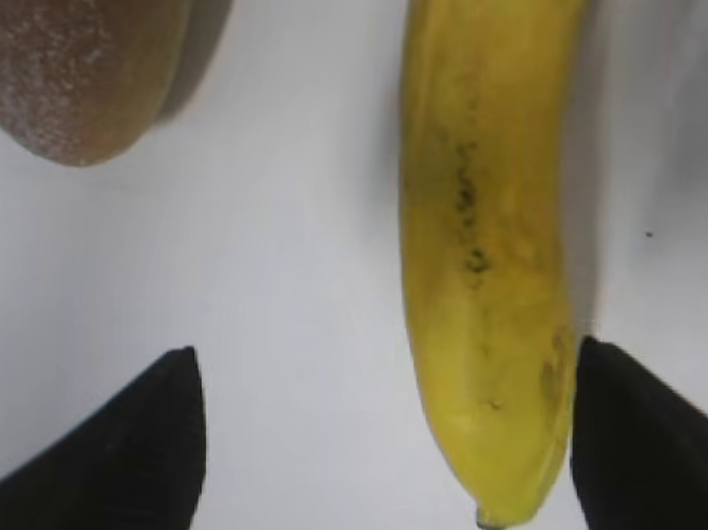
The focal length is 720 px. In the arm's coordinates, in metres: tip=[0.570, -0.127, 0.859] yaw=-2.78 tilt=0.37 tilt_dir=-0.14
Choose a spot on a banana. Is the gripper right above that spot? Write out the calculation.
Banana: at (493, 214)
Where the gripper would land: (432, 331)
Gap right in the image ~ 0.012 m
Gap up in the image ~ 0.025 m
Image right, in the arm's axes = (cos(yaw), sin(yaw)) = (cos(-2.78), sin(-2.78)) = (-0.935, -0.354)
Image up, in the arm's axes = (-sin(yaw), cos(yaw)) = (0.354, -0.935)
Move = gap right * image right + gap up * image up = 0.012 * (-0.935, -0.354) + 0.025 * (0.354, -0.935) = (-0.002, -0.028) m
Goal = tip + move = (0.570, -0.127) + (-0.002, -0.028) = (0.568, -0.155) m
Length of the move = sqrt((-0.002)**2 + (-0.028)**2) = 0.028 m
Lined up (within 0.02 m)? 0.028 >= 0.02, so no
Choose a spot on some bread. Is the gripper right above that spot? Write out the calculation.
Bread: at (68, 39)
Where the gripper would land: (432, 331)
Gap right in the image ~ -0.072 m
Gap up in the image ~ 0.058 m
Image right, in the arm's axes = (cos(yaw), sin(yaw)) = (cos(-2.78), sin(-2.78)) = (-0.935, -0.354)
Image up, in the arm's axes = (-sin(yaw), cos(yaw)) = (0.354, -0.935)
Move = gap right * image right + gap up * image up = -0.072 * (-0.935, -0.354) + 0.058 * (0.354, -0.935) = (0.088, -0.029) m
Goal = tip + move = (0.570, -0.127) + (0.088, -0.029) = (0.658, -0.156) m
Length of the move = sqrt(0.088**2 + (-0.029)**2) = 0.093 m
Lined up (within 0.02 m)? 0.093 >= 0.02, so no
